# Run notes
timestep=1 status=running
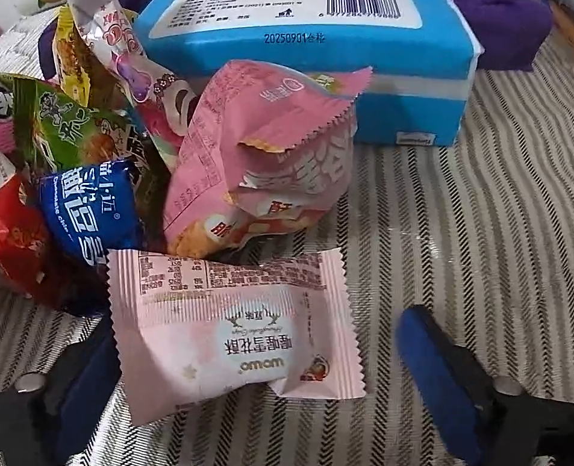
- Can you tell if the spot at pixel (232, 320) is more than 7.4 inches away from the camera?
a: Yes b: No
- b: No
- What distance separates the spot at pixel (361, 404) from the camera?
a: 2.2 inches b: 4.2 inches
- b: 4.2 inches
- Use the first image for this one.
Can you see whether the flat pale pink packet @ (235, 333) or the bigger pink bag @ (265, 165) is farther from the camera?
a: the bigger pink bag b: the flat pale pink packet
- b: the flat pale pink packet
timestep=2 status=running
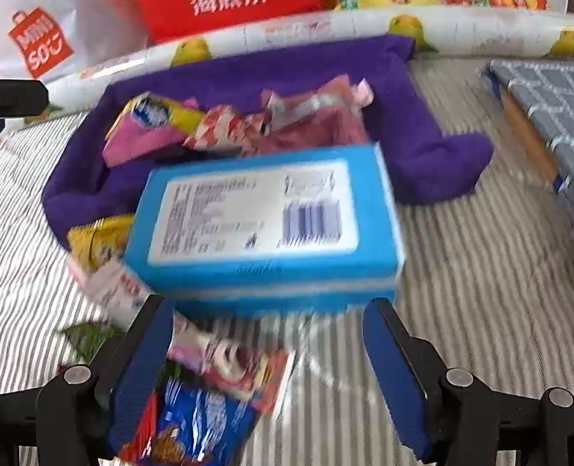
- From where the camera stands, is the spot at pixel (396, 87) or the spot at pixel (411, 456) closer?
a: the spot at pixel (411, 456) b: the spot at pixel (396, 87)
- a: the spot at pixel (411, 456)
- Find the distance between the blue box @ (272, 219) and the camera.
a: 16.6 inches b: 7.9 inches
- b: 7.9 inches
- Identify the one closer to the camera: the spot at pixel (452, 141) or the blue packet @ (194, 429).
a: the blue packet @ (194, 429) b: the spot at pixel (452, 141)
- a: the blue packet @ (194, 429)
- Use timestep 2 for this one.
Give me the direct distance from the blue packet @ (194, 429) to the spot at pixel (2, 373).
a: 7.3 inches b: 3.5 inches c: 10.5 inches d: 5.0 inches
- a: 7.3 inches
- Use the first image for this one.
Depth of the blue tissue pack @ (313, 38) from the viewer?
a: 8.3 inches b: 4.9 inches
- b: 4.9 inches
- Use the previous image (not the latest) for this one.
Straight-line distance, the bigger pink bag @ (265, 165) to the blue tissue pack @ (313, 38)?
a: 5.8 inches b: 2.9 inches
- b: 2.9 inches
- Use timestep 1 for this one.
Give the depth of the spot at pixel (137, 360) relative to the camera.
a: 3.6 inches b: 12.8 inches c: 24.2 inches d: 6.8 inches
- a: 3.6 inches
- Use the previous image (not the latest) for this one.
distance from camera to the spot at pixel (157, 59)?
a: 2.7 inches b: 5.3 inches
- b: 5.3 inches
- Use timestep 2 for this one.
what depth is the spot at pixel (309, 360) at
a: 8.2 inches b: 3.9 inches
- a: 8.2 inches
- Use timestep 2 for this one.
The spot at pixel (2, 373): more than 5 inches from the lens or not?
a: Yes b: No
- a: Yes
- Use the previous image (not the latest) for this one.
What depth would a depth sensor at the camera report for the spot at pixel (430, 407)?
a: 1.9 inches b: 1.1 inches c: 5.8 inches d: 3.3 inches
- d: 3.3 inches
